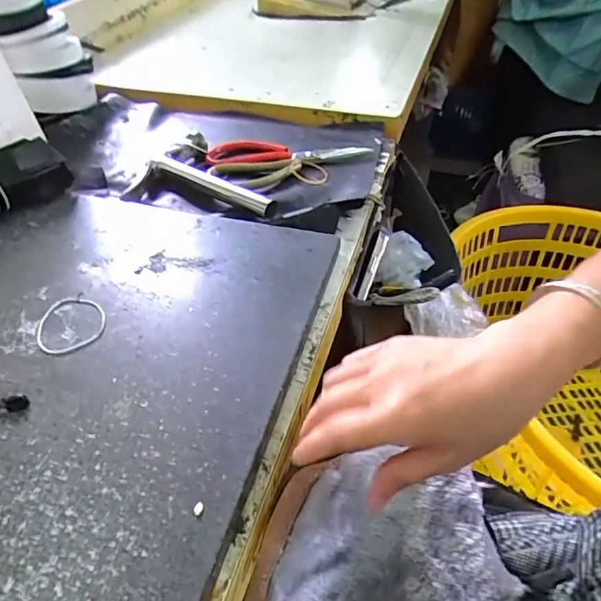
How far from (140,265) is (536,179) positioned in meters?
0.965

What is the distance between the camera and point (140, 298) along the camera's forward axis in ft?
1.259

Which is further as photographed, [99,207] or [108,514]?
[99,207]

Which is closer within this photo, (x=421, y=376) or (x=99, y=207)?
(x=421, y=376)

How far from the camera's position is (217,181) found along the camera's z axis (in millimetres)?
507

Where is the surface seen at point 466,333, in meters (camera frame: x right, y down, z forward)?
(0.170, 0.034, 0.493)

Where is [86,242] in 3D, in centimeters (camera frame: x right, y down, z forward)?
(-19.9, -5.4, 44.4)

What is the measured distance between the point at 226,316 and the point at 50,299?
0.147m

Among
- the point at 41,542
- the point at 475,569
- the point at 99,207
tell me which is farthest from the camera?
the point at 99,207

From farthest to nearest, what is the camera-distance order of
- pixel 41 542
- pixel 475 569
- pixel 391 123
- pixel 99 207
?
pixel 391 123, pixel 99 207, pixel 475 569, pixel 41 542

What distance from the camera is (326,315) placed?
1.298ft

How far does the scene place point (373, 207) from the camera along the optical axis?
20.04 inches

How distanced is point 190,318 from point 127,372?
0.211 feet

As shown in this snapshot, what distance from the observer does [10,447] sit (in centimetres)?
28.9

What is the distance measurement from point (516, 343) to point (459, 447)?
6.8cm

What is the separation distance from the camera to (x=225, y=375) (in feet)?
1.073

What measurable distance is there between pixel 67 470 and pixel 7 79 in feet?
1.487

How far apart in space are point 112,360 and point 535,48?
4.704 ft

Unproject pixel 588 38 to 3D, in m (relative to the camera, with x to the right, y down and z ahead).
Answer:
(0.711, -0.647, 1.200)

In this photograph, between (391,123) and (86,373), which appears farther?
(391,123)

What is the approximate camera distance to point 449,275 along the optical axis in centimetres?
49.5

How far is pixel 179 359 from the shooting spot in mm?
337

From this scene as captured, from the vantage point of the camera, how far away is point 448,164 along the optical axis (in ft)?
6.733
